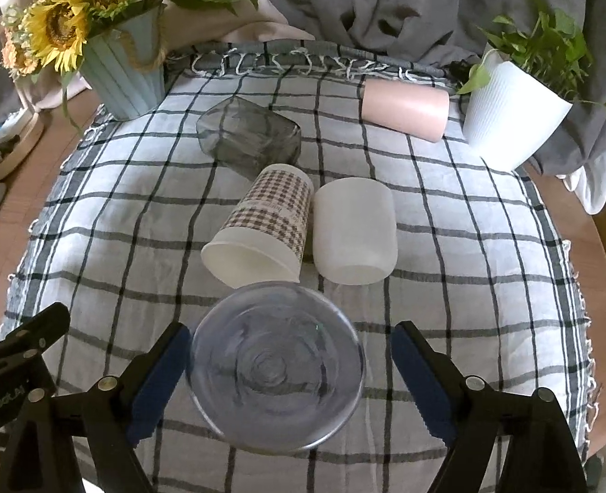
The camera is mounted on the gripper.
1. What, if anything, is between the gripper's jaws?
A clear round container
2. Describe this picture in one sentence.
Several cups and other containers sit on a white cloth with dark checked lines, with potted greenery and sunflowers behind them and a black gripper in the foreground.
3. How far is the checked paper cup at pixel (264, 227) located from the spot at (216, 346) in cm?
9.4 cm
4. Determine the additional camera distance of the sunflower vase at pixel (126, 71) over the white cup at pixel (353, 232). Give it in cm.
6.8 cm
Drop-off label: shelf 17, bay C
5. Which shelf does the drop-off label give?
Shelf 17
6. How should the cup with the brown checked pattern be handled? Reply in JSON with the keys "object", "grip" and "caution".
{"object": "checked paper cup", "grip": "close gently around the sides", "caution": "squeezing hard could crush it"}
